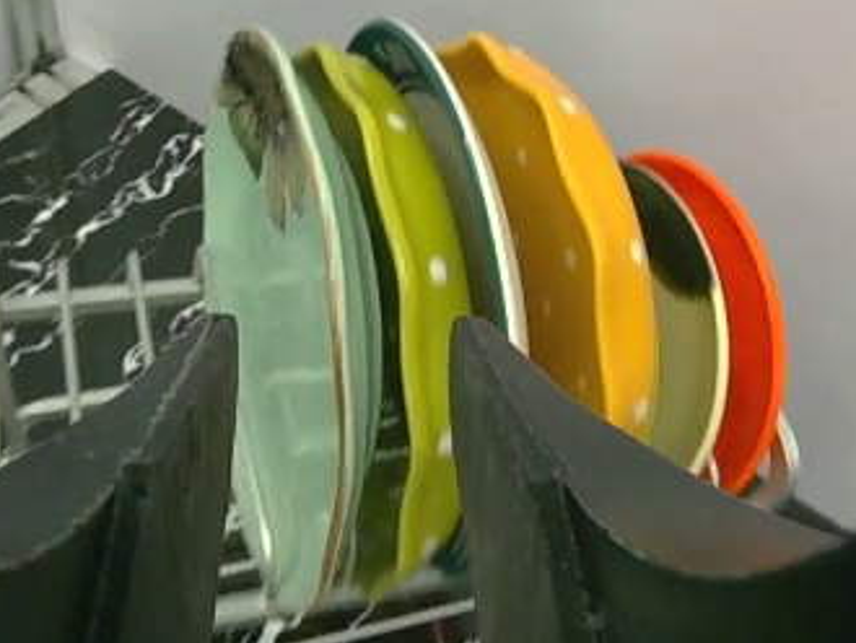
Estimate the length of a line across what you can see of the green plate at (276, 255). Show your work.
Physical size ~ 17.3 cm
Edges: (251, 32), (333, 578)
Size in the image = sqrt((333 - 251)**2 + (578 - 32)**2) = 552 px
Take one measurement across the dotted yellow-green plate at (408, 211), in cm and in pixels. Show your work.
Physical size ~ 14.9 cm
Edges: (383, 76), (422, 562)
Size in the image = sqrt((422 - 383)**2 + (562 - 76)**2) = 488 px
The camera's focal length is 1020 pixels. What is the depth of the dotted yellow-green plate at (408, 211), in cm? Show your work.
Distance = focal length * physical size / size in the image = 1020 * 14.9 / 488 = 31.1 cm
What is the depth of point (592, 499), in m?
0.080
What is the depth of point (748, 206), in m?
0.544
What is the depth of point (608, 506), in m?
0.079
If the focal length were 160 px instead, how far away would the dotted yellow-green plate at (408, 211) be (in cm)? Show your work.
Distance = focal length * physical size / size in the image = 160 * 14.9 / 488 = 4.9 cm
